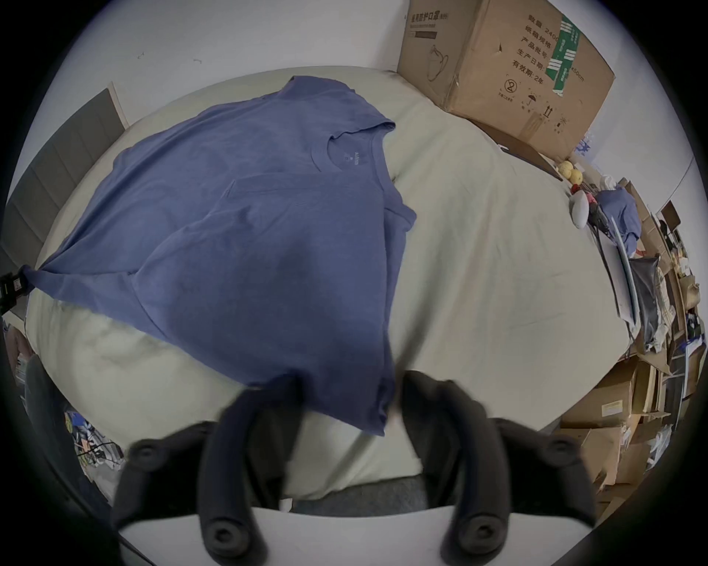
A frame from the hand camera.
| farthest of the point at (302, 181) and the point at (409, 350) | the point at (302, 181) |
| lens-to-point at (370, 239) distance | 0.20 m |
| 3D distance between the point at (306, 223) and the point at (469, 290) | 0.17 m |
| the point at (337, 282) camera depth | 0.19 m |
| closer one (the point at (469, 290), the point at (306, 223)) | the point at (469, 290) |
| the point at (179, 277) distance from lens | 0.18 m |
